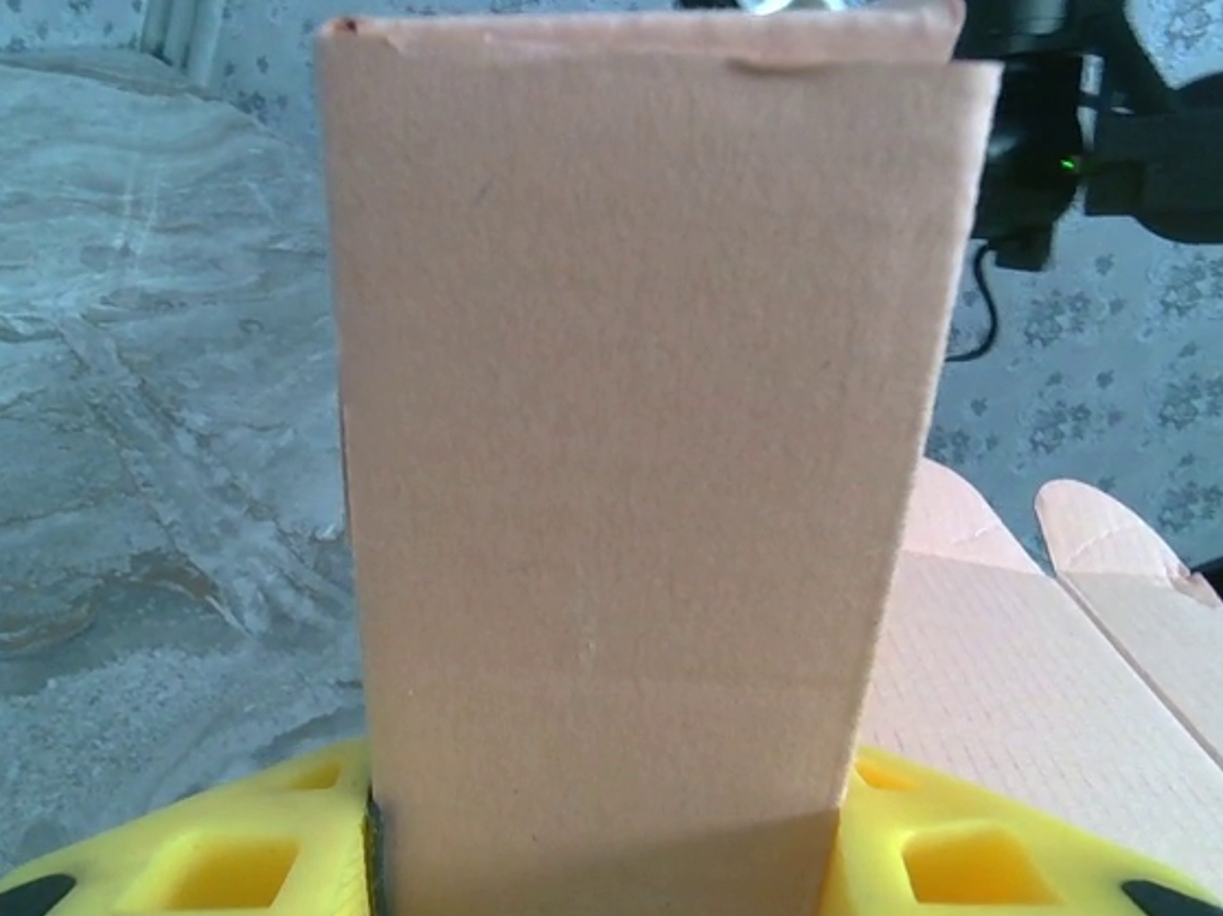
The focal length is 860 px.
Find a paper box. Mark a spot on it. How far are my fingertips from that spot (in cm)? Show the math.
Where the fingertips would meet: at (590, 791), depth ≈ 9.3 cm
Paper box: at (647, 248), depth ≈ 5.4 cm
Ahead = object depth − fingertip depth = 5.4 − 9.3 = -3.9 cm
Right of the fingertips ≈ 0.3 cm
Down from the fingertips ≈ -4.9 cm
Total distance = √(ahead² + right² + down²) = √((-3.9)² + 0.3² + (-4.9)²) = 6.3 cm
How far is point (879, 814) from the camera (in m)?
0.071
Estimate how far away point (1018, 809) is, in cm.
7.1
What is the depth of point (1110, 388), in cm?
62.3
